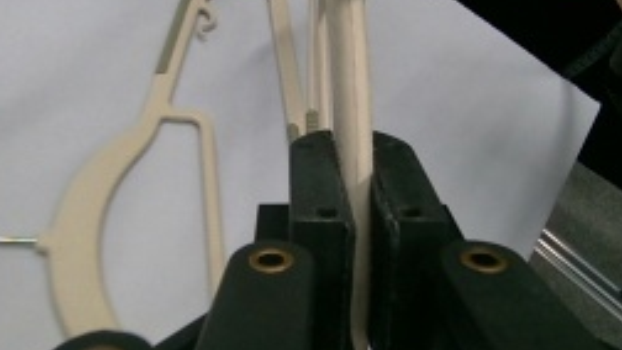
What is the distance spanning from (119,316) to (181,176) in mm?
73

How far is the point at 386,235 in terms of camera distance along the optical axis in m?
0.081

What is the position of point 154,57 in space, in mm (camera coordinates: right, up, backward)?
(-87, 65, -290)

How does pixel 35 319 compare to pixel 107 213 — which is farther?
pixel 107 213

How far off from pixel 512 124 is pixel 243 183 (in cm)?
21.3

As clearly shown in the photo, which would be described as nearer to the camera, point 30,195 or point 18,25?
point 30,195

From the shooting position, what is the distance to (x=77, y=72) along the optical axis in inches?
10.44

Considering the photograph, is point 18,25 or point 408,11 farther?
point 408,11

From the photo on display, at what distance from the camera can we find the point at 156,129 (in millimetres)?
263

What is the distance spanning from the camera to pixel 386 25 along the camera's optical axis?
39.4cm

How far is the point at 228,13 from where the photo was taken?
0.337m

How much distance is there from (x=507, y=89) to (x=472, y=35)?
0.195 ft

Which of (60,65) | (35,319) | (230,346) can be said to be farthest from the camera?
(60,65)

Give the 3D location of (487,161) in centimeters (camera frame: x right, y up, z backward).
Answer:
(11.2, 0.9, -34.5)

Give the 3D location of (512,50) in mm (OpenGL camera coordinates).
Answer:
(165, 103, -442)

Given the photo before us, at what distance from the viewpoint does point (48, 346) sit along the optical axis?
0.632ft

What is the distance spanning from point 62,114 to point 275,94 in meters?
0.116

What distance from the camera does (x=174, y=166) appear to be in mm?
255

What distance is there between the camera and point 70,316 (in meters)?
0.198

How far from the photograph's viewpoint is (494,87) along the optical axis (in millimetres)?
400

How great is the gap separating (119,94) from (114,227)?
0.253ft

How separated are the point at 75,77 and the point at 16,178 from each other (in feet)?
0.215

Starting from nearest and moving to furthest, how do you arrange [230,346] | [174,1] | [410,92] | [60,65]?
[230,346] → [60,65] → [174,1] → [410,92]
